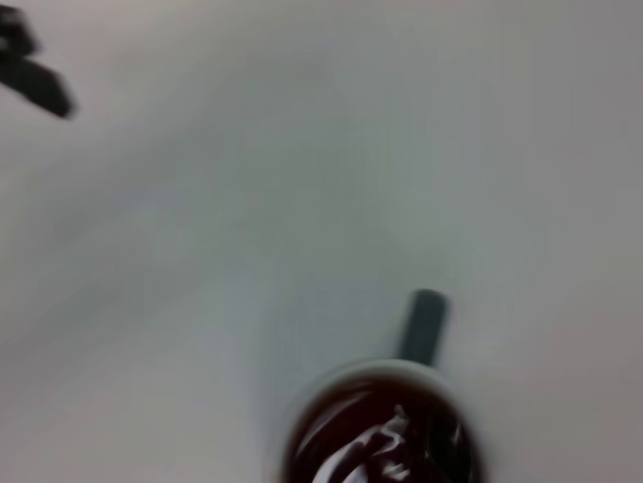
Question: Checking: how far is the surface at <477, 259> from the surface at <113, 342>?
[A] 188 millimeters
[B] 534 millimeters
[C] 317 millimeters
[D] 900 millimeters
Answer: [A] 188 millimeters

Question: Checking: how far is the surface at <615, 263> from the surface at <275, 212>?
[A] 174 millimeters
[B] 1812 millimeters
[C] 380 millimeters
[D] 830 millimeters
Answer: [A] 174 millimeters

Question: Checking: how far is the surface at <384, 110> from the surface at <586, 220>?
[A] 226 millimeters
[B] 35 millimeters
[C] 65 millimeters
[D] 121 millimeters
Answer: [D] 121 millimeters

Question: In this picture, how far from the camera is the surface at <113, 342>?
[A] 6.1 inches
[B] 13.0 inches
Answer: [B] 13.0 inches

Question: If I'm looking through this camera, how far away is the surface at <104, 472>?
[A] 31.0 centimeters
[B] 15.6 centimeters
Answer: [A] 31.0 centimeters

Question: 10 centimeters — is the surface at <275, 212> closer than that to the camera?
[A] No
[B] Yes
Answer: [A] No

